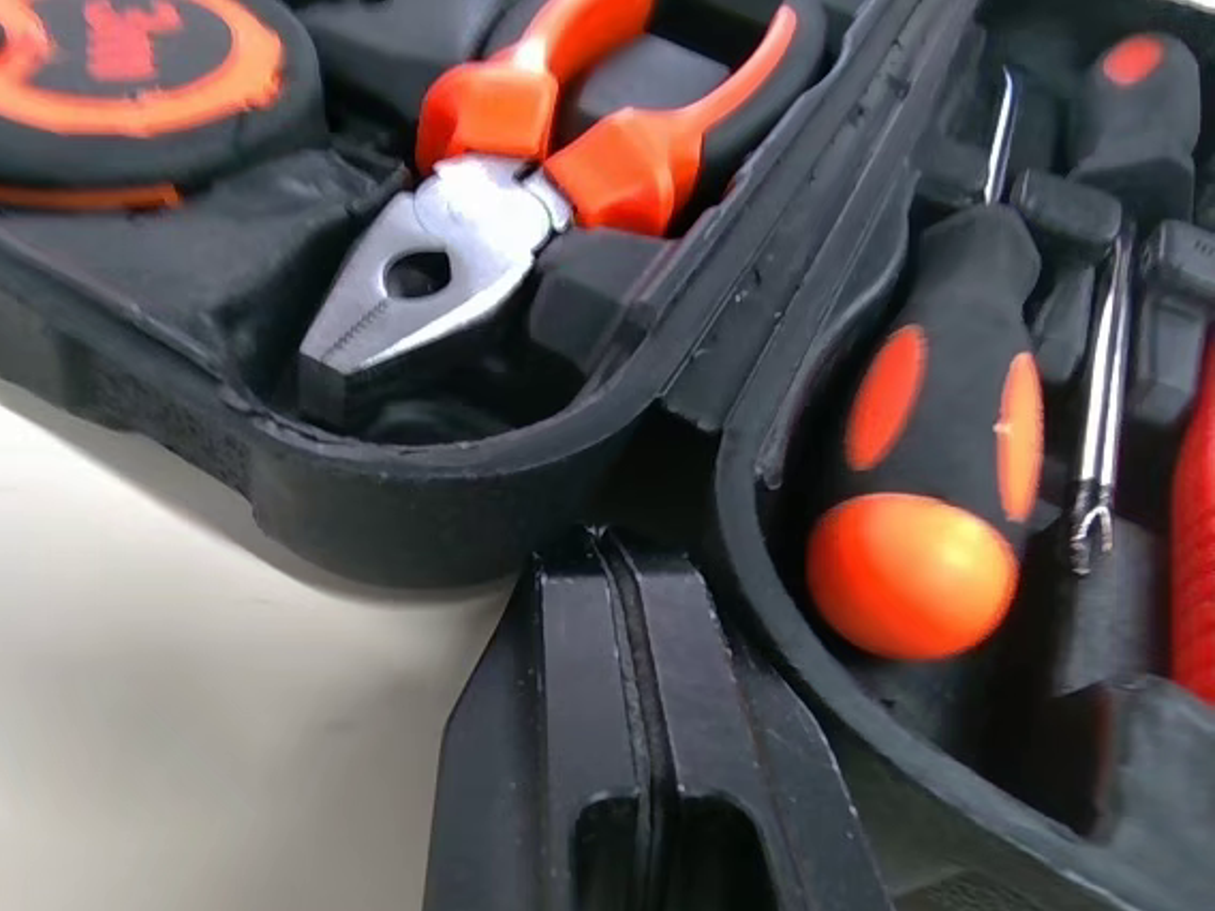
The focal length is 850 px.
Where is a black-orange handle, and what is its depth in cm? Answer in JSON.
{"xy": [937, 456], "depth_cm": 9.6}
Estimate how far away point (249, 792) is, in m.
0.087
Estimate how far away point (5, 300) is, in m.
0.082
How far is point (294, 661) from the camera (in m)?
0.095
